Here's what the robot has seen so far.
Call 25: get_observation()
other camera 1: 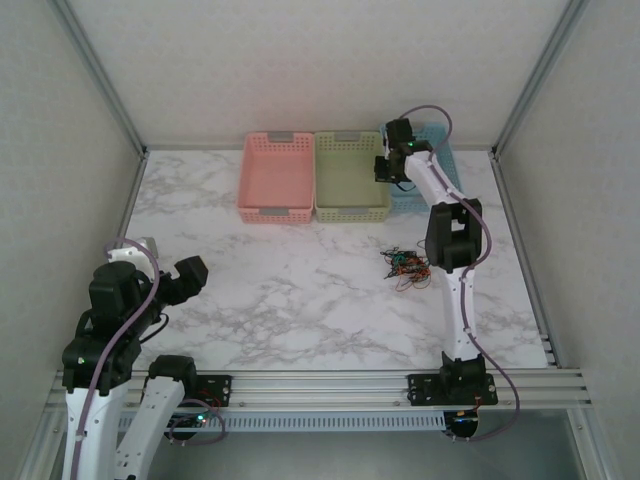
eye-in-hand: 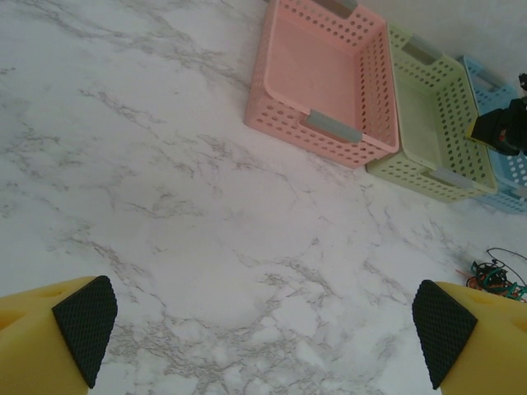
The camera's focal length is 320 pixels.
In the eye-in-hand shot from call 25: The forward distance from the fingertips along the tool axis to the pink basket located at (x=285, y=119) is 32.7 cm.
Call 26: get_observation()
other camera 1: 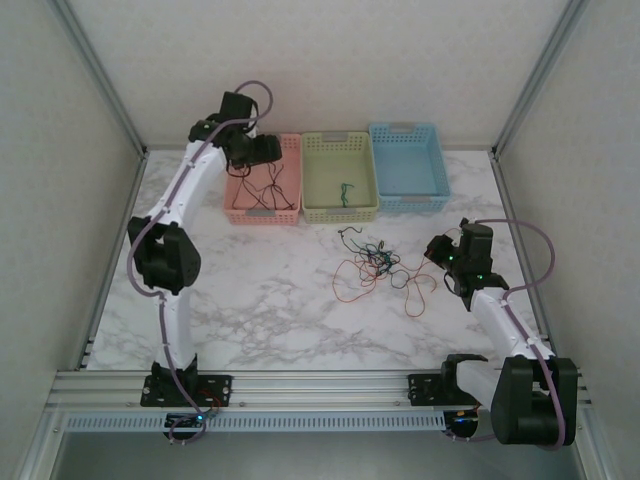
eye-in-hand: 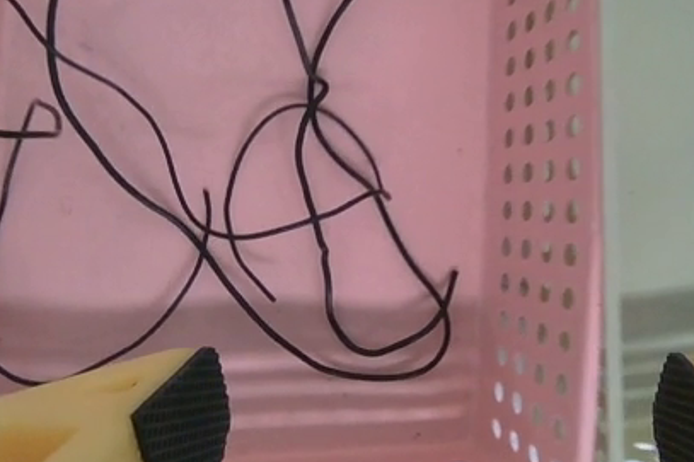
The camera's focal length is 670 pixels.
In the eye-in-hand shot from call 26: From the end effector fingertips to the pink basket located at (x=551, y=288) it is 14.9 cm.
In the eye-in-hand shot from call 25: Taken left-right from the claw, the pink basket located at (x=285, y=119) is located 2.1 cm to the right.
